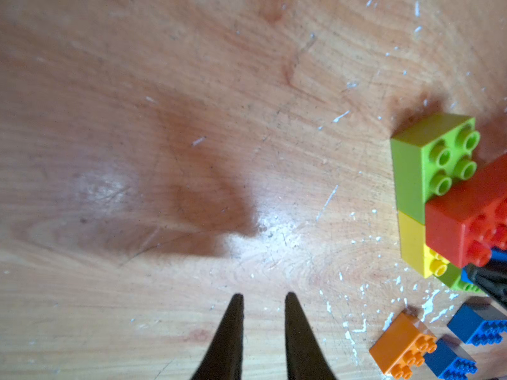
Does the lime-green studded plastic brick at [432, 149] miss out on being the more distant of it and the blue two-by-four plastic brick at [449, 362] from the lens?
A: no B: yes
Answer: B
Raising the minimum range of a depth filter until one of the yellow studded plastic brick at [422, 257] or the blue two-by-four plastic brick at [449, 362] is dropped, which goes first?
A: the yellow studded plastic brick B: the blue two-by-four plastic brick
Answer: A
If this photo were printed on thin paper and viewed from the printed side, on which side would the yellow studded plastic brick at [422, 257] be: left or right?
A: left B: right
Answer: B
